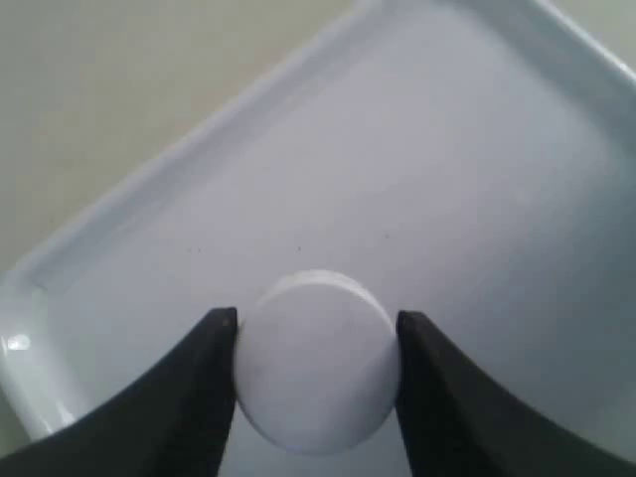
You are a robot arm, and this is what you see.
If I'm looking through this camera, how far away is the point at [346, 98]?
1: 0.307 m
2: 0.208 m
2
Seen from the camera, which is farther off, the point at [521, 431] or the point at [52, 357]?
1: the point at [521, 431]
2: the point at [52, 357]
2
The point at [489, 400] and the point at [610, 260]: which is further from the camera?
1: the point at [610, 260]
2: the point at [489, 400]
1
What is the depth value of the point at [275, 280]?
1: 0.297 m
2: 0.191 m
2
What's the depth of the point at [578, 412] in this frame?
1: 0.170 m
2: 0.102 m
1
Can you estimate how far the point at [346, 98] is from the point at [578, 412]?
1: 0.290 m
2: 0.146 m
3: 0.073 m
2
